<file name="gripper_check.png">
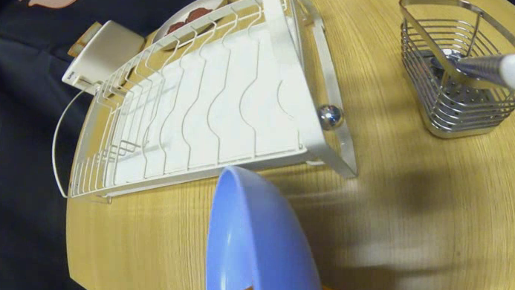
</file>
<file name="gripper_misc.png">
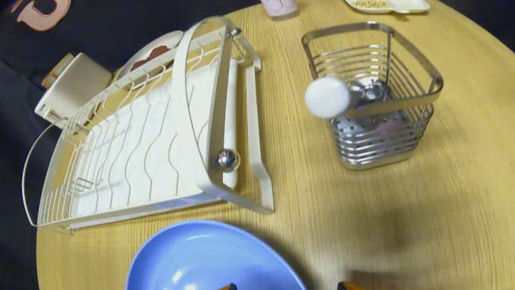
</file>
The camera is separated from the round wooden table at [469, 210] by 136 millimetres.
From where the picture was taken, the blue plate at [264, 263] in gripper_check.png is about 74 millimetres away.
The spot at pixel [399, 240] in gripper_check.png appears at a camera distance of 150 millimetres.
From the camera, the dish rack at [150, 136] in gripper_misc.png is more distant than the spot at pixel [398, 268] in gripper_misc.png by 185 millimetres.
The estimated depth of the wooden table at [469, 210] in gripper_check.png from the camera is 130 millimetres.
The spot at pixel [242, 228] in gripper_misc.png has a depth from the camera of 210 millimetres.
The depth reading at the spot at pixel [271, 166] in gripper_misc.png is 238 millimetres.
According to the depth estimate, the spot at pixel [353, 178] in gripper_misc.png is 196 millimetres from the camera.
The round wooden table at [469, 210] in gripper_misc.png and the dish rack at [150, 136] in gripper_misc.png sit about 382 millimetres from each other.
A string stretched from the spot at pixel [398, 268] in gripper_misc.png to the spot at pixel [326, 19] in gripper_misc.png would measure 420 millimetres.
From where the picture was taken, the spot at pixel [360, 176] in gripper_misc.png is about 195 millimetres away.
